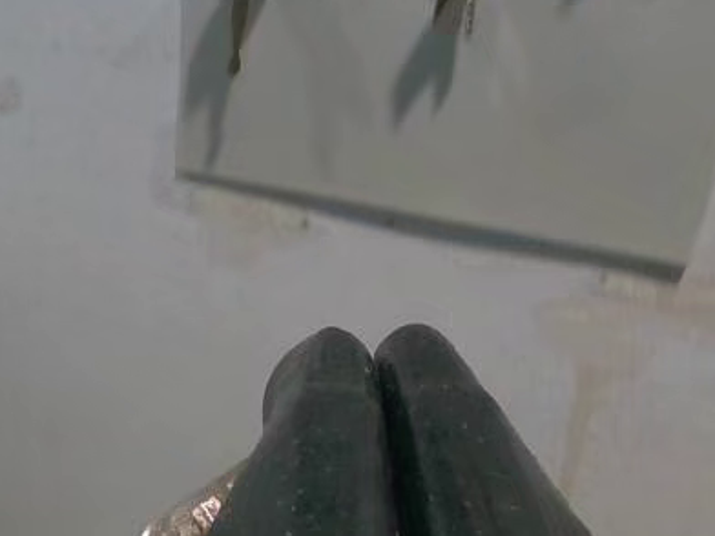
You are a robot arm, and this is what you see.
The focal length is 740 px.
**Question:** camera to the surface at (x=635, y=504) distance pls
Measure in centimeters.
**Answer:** 39.5

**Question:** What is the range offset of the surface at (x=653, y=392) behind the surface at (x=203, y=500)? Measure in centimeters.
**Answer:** 28.2

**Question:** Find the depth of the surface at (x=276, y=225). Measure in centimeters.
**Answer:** 43.4

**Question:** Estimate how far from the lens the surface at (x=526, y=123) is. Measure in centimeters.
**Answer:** 36.7

